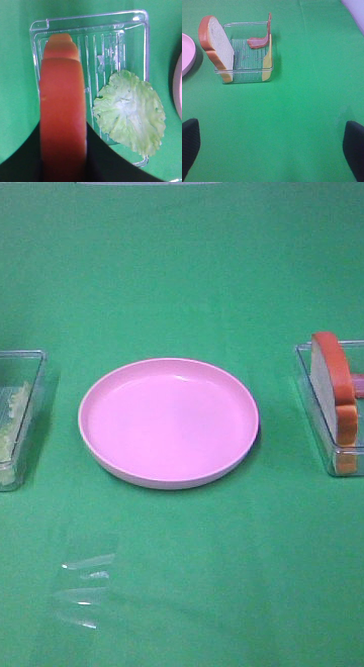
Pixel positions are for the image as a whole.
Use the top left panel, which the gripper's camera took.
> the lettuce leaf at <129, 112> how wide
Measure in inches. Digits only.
3.4
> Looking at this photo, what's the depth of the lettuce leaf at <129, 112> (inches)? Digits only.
11.3
